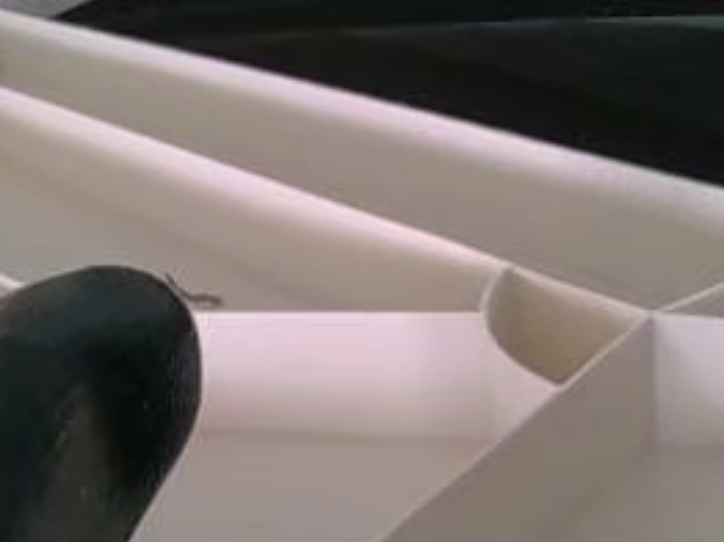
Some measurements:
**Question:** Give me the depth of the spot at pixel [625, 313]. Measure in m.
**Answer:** Its depth is about 0.189 meters.

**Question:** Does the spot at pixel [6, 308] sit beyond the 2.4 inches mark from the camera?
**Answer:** yes

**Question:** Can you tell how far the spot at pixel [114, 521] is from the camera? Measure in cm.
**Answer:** Maybe 9.0 centimeters.

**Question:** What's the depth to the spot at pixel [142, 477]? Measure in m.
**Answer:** It's 0.093 meters away.

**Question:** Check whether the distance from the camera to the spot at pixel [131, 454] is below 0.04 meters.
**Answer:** no

